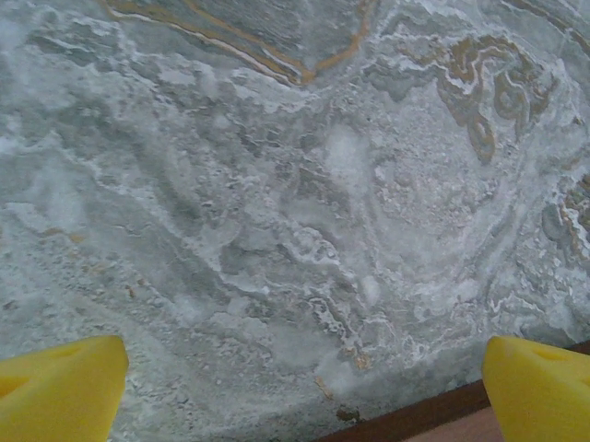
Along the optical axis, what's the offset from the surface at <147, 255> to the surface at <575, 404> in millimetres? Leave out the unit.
-48
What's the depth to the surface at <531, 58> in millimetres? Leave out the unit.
144
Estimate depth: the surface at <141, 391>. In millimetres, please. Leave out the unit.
112
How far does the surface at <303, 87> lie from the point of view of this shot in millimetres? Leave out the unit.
122
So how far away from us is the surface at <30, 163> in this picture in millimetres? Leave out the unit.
104
